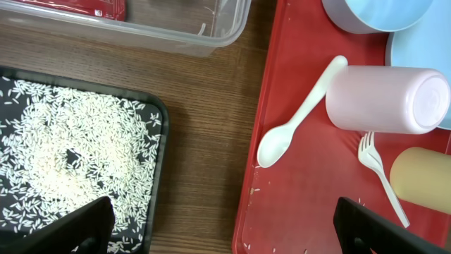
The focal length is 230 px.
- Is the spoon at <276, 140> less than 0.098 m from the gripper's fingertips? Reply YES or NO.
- NO.
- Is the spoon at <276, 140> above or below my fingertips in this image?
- Above.
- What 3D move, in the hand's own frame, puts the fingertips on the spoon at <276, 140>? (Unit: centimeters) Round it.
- Right by 6 cm, down by 6 cm, forward by 16 cm.
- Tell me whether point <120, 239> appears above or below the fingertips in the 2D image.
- Below.
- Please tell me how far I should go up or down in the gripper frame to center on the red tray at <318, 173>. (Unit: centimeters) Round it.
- Down by 10 cm.
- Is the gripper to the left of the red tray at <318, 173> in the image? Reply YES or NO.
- YES.
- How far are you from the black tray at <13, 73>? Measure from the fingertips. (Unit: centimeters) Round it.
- 24 cm.
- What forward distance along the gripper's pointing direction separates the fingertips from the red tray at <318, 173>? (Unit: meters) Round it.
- 0.16 m.
